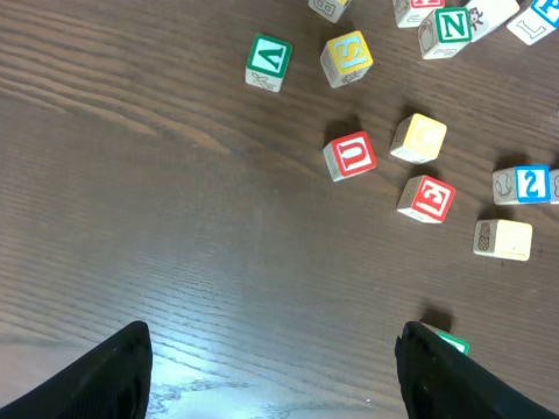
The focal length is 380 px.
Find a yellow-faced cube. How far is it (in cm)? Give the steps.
Pixel: (420, 133)
Edges: (396, 130), (439, 148)
Apparent size = sqrt((439 - 396)^2 + (148 - 130)^2) = 47 px
Real size: about 3.7 cm
Depth = focal length * real size / apparent size = 380 * 3.7 / 47 = 29.9 cm
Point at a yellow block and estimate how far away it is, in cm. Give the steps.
Pixel: (347, 47)
Edges: (343, 36), (357, 70)
Apparent size = sqrt((357 - 343)^2 + (70 - 36)^2) = 37 px
Real size: about 3.0 cm
Depth = focal length * real size / apparent size = 380 * 3.0 / 37 = 30.8 cm
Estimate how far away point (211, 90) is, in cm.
32.0
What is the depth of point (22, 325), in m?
0.299
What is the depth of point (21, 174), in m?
0.305
